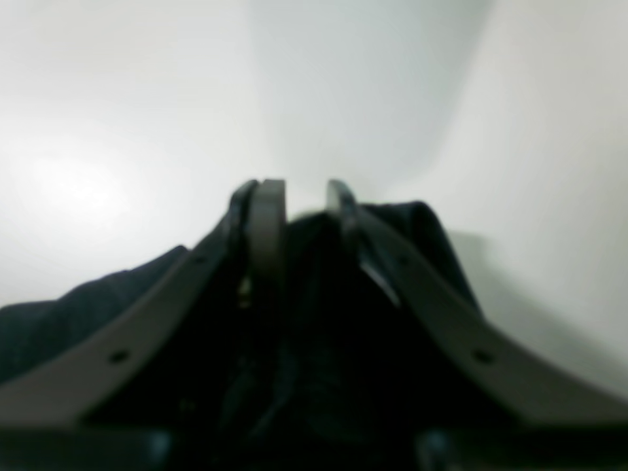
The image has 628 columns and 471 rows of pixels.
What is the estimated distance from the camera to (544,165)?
156mm

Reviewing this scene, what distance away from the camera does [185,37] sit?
18.0 centimetres

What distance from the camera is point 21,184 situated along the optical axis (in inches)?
7.38

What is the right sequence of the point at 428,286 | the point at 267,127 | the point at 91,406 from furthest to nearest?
the point at 267,127, the point at 428,286, the point at 91,406

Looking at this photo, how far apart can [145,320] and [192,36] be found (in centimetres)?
16.6

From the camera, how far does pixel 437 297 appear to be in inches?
2.85

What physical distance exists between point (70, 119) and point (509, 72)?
216mm

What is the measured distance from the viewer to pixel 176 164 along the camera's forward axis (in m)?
0.178

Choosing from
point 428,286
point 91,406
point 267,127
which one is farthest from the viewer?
point 267,127

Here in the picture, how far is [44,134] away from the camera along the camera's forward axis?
0.187 metres

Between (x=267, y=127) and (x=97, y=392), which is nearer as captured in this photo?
(x=97, y=392)

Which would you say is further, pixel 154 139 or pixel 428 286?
pixel 154 139

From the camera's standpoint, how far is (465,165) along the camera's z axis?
0.529 feet

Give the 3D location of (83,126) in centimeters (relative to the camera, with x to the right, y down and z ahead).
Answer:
(-12.1, -5.7, 18.4)

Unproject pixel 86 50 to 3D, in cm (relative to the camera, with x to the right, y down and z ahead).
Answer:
(-12.1, -9.8, 18.5)

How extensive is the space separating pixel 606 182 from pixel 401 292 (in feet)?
0.437

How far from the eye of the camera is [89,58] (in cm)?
18.5

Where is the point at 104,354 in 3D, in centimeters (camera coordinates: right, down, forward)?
(-3.4, 1.9, 5.7)

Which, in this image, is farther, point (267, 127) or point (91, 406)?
point (267, 127)

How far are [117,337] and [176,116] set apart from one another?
0.146m

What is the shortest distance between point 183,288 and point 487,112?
15.0 cm

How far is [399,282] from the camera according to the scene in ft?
0.251
